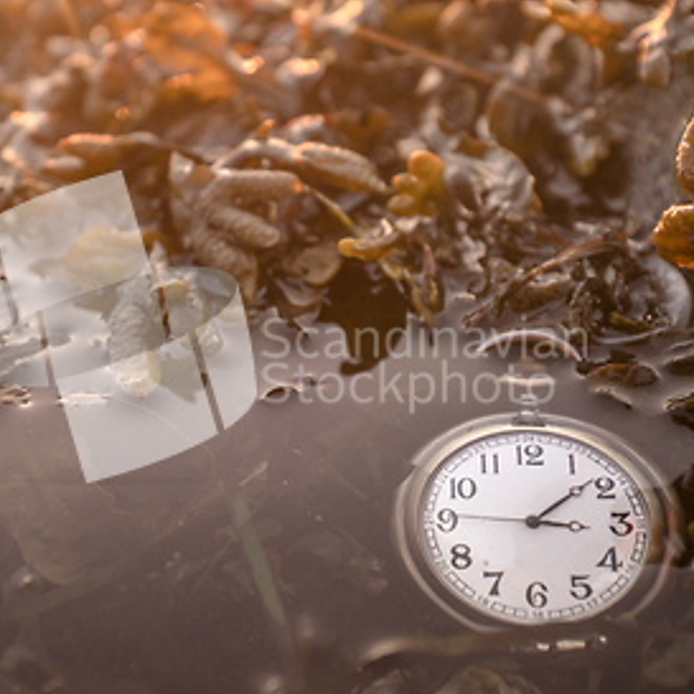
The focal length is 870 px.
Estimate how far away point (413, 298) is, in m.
0.18
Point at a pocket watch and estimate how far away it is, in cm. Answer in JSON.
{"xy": [535, 522], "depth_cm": 14.1}
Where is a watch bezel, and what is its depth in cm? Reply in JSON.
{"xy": [552, 425], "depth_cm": 15.5}
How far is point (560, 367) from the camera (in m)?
0.17
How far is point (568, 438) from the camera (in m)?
0.15
